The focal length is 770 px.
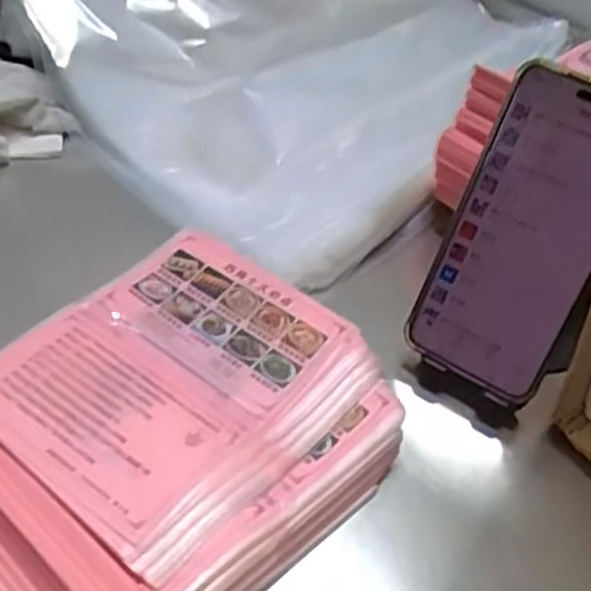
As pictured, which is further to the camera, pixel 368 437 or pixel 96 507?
pixel 368 437

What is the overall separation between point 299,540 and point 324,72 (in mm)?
372

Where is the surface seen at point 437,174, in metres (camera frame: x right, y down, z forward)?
(0.096, -0.082, 0.519)

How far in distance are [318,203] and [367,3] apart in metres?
0.266

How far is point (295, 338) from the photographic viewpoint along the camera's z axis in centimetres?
39.2

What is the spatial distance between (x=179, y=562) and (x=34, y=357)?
12.2 centimetres

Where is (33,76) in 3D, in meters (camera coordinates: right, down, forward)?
(-0.195, -0.163, 0.582)

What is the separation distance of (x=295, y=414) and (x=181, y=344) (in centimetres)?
7.0

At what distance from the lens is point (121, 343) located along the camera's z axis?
1.248ft

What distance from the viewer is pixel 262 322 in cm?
39.8

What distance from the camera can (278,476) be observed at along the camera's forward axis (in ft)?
1.131

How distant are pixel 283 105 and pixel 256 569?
0.358 meters

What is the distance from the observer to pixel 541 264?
0.388 m

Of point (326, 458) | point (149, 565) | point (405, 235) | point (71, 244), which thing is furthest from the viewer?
point (71, 244)

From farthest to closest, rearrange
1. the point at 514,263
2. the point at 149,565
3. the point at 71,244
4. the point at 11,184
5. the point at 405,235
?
the point at 71,244 → the point at 11,184 → the point at 405,235 → the point at 514,263 → the point at 149,565

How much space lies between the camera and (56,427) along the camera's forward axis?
1.124 feet

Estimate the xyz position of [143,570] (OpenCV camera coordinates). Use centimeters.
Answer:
(-5.9, 10.7, 29.9)

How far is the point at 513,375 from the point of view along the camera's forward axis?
40.1 centimetres

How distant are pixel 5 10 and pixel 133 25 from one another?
0.300 ft

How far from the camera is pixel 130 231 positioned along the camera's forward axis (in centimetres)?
58.8

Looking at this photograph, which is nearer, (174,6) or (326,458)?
(326,458)

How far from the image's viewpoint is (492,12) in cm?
75.1

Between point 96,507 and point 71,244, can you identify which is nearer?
point 96,507
